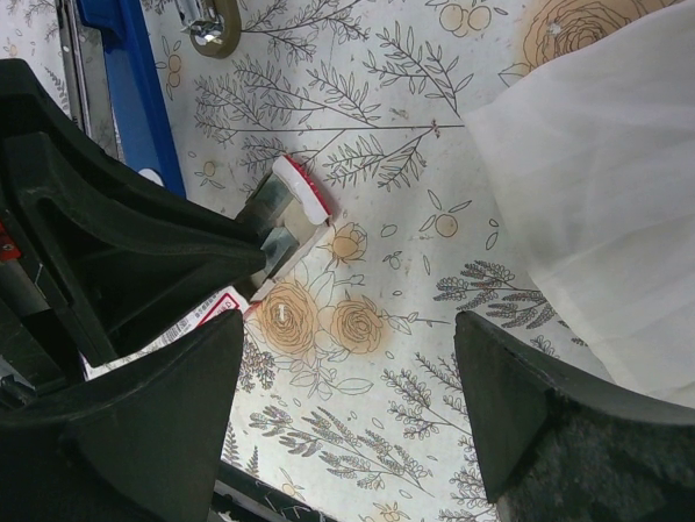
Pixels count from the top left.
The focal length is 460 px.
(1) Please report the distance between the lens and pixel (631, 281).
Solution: ~5.6 inches
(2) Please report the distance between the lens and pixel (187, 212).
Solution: ~7.5 inches
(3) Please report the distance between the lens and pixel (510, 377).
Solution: ~3.8 inches
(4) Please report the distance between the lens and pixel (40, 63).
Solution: ~11.9 inches
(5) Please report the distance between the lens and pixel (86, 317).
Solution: ~6.1 inches
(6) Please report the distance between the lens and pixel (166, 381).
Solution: ~3.5 inches
